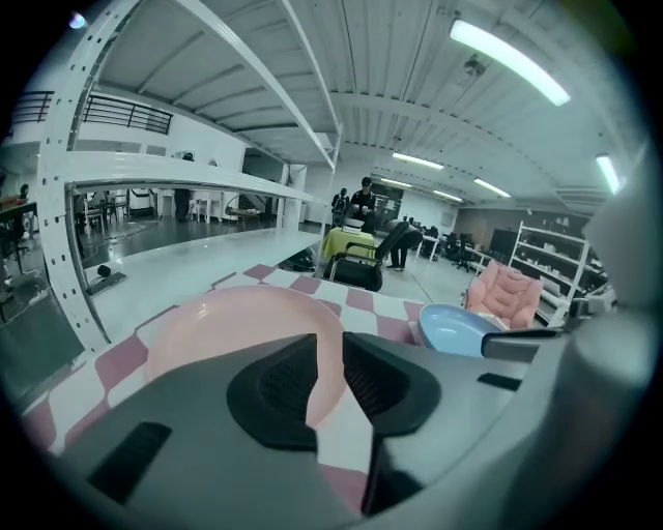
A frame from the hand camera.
Query: Give the depth of the surface at (383,205) relative to the camera.
A) 5.11 m
B) 8.52 m
C) 3.07 m
Result: A
Query: Give the depth of the surface at (333,363) relative to the camera.
A) 0.05 m
B) 0.03 m
C) 0.10 m
D) 0.17 m
Result: D
Query: Give the depth of the surface at (188,317) relative to the camera.
A) 0.04 m
B) 0.06 m
C) 0.10 m
D) 0.17 m
Result: D
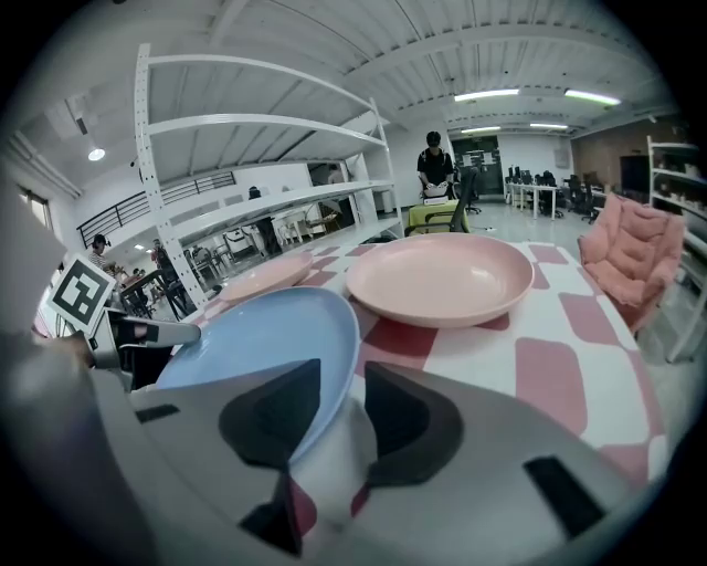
Query: Give the depth of the surface at (423,323) relative to the camera.
A) 0.13 m
B) 0.19 m
C) 0.09 m
Result: A
Query: Give the depth of the surface at (489,201) relative to the camera.
A) 4.06 m
B) 6.69 m
Result: A
Query: Give the depth of the surface at (211,294) relative to the camera.
A) 0.47 m
B) 0.87 m
Result: B
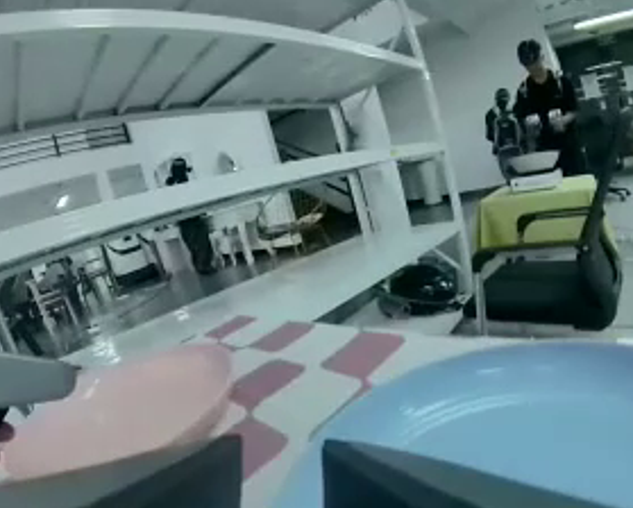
Query: Give the depth of the surface at (94,184) relative to the camera.
A) 5.61 m
B) 1.92 m
C) 3.28 m
Result: A
Query: Give the depth of the surface at (402,425) relative to the camera.
A) 0.27 m
B) 0.19 m
C) 0.55 m
D) 0.39 m
Result: B
Query: Give the depth of the surface at (277,293) relative to the camera.
A) 1.70 m
B) 1.17 m
Result: B
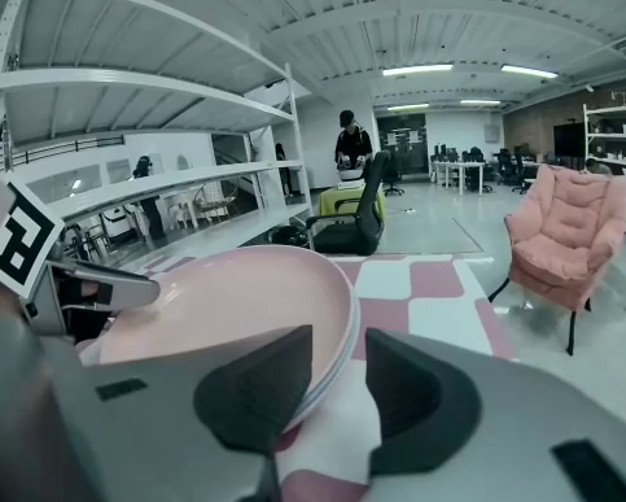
Query: Give the depth of the surface at (322,112) relative to the camera.
A) 4.46 m
B) 2.45 m
C) 0.74 m
D) 1.35 m
Result: A
Query: Give the depth of the surface at (402,218) relative to the camera.
A) 1.89 m
B) 4.19 m
C) 2.81 m
D) 6.25 m
Result: C
Query: Give the depth of the surface at (313,135) relative to the camera.
A) 4.78 m
B) 9.40 m
C) 18.47 m
D) 2.43 m
Result: A
